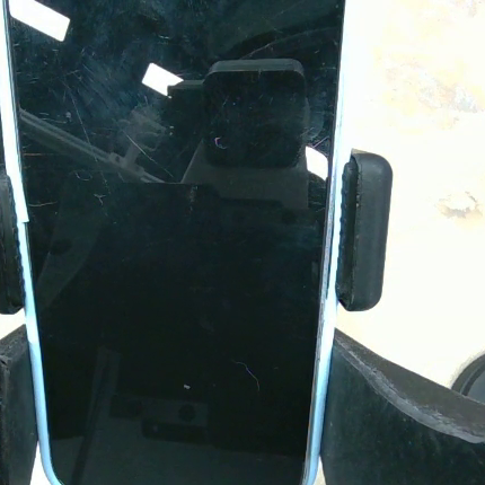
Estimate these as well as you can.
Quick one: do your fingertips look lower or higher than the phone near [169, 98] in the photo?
The fingertips are lower in the photo.
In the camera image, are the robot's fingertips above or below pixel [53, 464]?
The robot's fingertips appear above pixel [53, 464] in the camera image.
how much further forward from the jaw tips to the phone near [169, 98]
Along the tool axis, the phone near [169, 98] sits beyond the tool tip by 1.4 cm.
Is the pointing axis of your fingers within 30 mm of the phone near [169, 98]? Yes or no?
no
